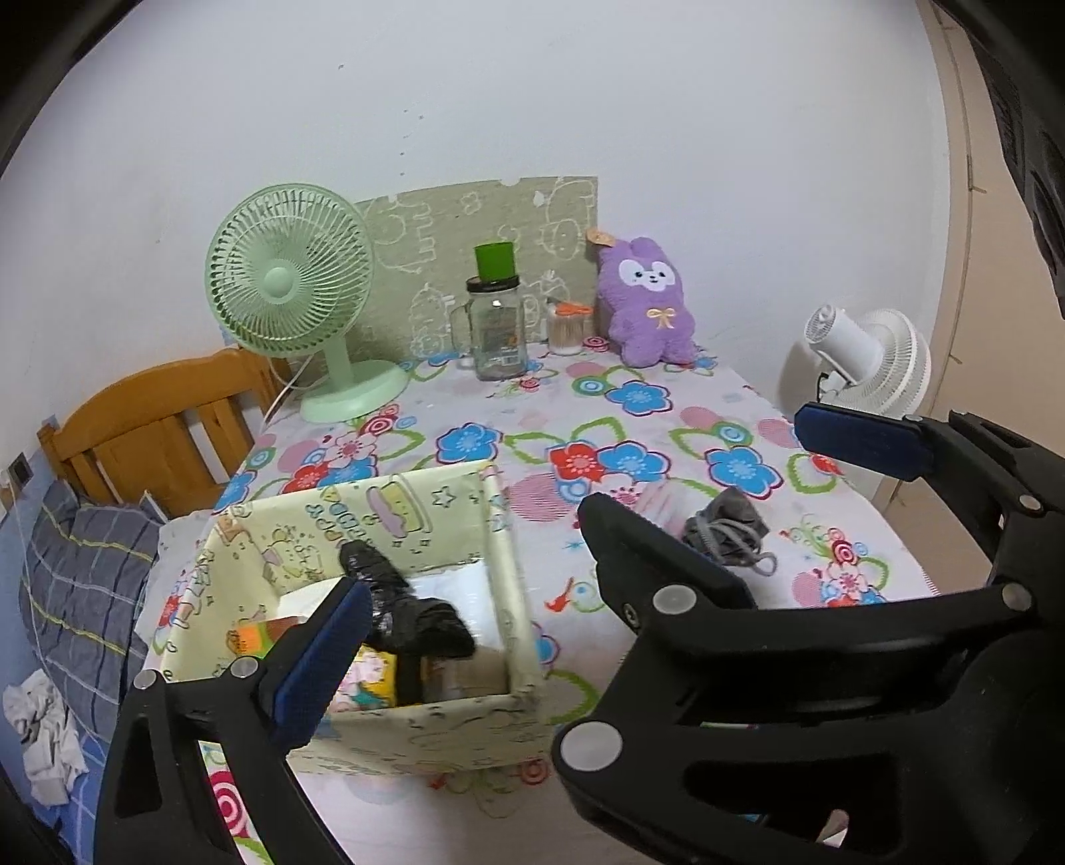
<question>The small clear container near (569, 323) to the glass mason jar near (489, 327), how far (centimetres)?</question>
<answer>It's about 13.5 centimeters.</answer>
